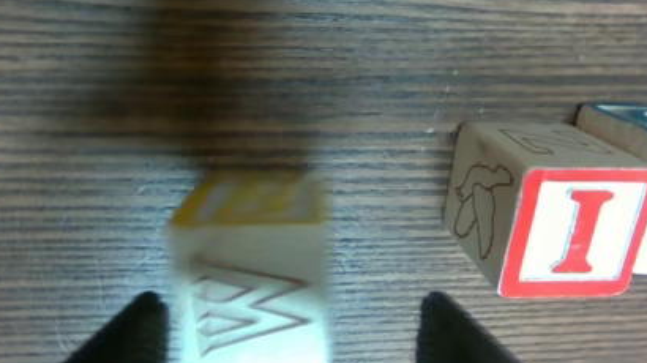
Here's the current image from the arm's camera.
is the cube seen at [551, 196] left of the jaws
Reply YES or NO. NO
Would the cube seen at [551, 196] remain out ahead of the end effector after it moves 0.03 m forward? Reply YES or NO. NO
